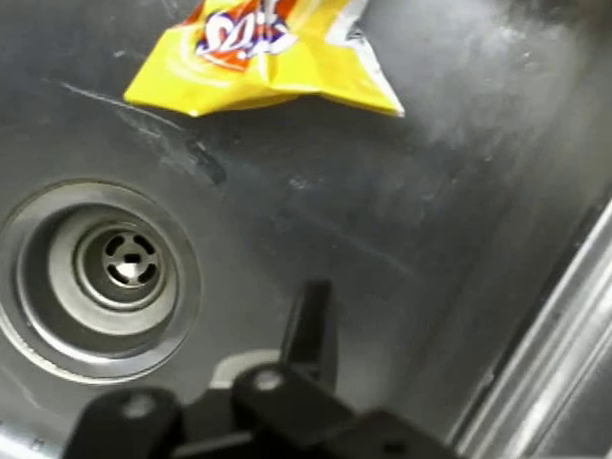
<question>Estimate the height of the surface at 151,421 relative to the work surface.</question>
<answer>15.6 cm</answer>
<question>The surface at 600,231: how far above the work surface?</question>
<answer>0.0 cm</answer>
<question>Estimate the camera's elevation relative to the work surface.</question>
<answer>25.1 cm</answer>
